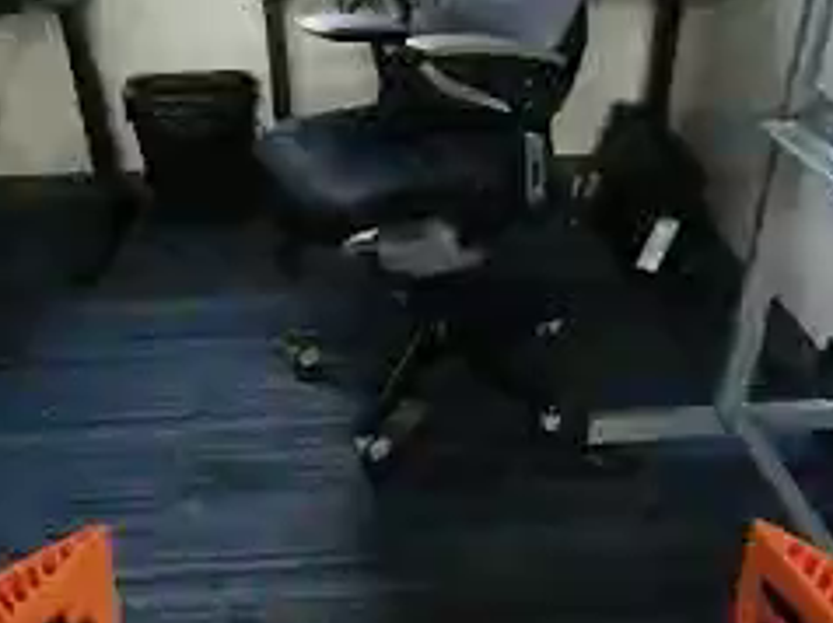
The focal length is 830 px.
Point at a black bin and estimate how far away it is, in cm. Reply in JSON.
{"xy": [187, 113], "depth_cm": 237.3}
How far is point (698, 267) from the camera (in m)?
2.25
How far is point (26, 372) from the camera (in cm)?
189.3
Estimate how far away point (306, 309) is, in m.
2.09
